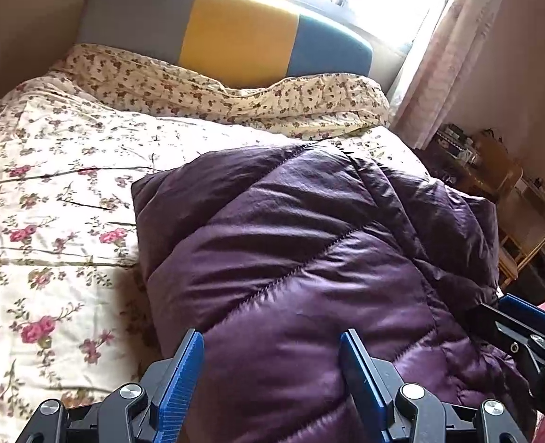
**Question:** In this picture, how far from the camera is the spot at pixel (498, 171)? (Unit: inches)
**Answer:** 57.8 in

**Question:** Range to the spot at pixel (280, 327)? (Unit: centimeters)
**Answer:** 12.1 cm

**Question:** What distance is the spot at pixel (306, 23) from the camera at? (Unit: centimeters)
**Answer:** 89.8 cm

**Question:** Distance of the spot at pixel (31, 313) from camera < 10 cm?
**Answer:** nope

